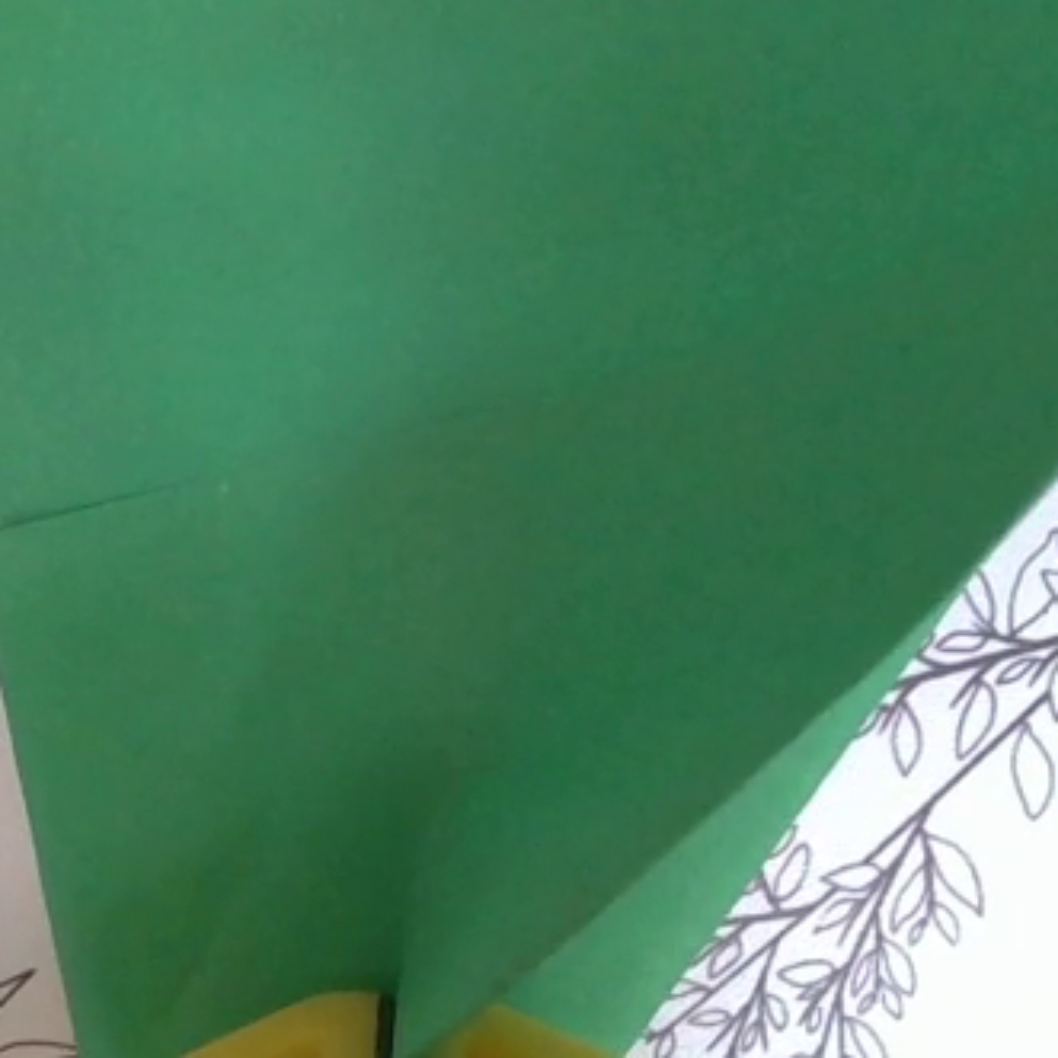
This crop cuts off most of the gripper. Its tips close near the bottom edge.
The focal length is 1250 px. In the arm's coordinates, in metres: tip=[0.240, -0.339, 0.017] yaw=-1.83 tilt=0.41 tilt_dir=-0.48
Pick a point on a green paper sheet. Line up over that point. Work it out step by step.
Green paper sheet: pixel (525, 279)
Going straight down, the gripper lands at: (389, 1042)
Error right in the image: about 0.011 m
Error up in the image: about 0.058 m
Image right, in the arm's axes = (cos(yaw), sin(yaw)) = (cos(-1.83), sin(-1.83)) = (-0.256, -0.967)
Image up, in the arm's axes = (-sin(yaw), cos(yaw)) = (0.967, -0.256)
Move = error right * image right + error up * image up = 0.011 * (-0.256, -0.967) + 0.058 * (0.967, -0.256) = (0.053, -0.025) m
New position = tip + move = (0.240, -0.339) + (0.053, -0.025) = (0.293, -0.364) m
Length of the move = sqrt(0.053^2 + (-0.025)^2) = 0.059 m
Already lined up (within 0.02 m)? 0.059 >= 0.02, so no
